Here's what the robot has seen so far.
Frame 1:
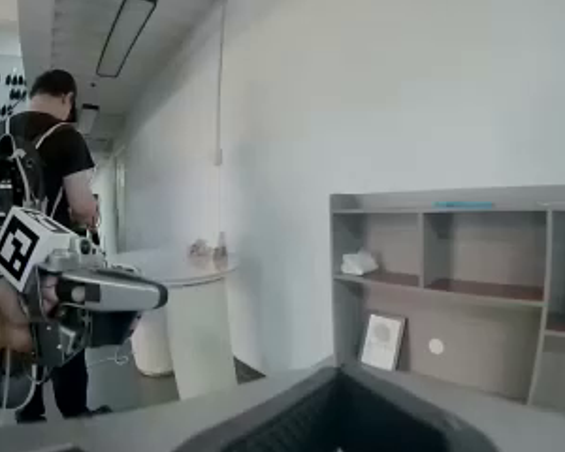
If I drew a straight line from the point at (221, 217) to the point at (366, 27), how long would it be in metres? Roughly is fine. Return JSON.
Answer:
{"answer_m": 1.28}
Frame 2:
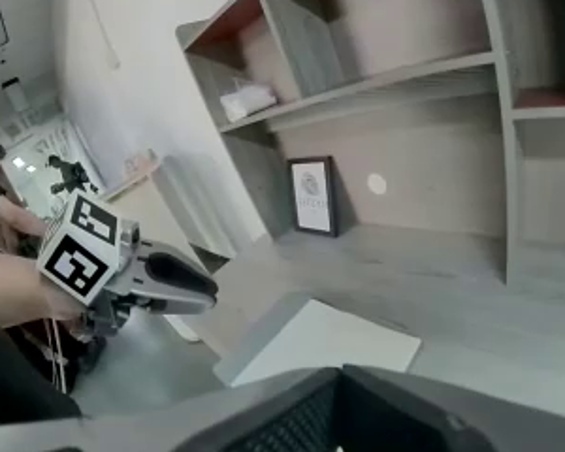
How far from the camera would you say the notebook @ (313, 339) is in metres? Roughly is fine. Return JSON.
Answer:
{"answer_m": 0.45}
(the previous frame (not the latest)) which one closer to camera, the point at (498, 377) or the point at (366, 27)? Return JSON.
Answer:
{"answer": "point at (498, 377)"}
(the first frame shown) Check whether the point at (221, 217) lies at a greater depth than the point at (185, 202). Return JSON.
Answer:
{"answer": false}
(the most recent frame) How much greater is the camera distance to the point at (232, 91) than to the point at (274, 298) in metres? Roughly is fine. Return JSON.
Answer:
{"answer_m": 0.09}
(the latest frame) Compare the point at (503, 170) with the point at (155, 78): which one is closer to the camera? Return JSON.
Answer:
{"answer": "point at (503, 170)"}
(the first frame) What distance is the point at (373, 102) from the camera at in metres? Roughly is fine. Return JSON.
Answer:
{"answer_m": 0.89}
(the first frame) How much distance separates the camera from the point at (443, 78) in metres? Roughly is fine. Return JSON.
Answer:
{"answer_m": 0.70}
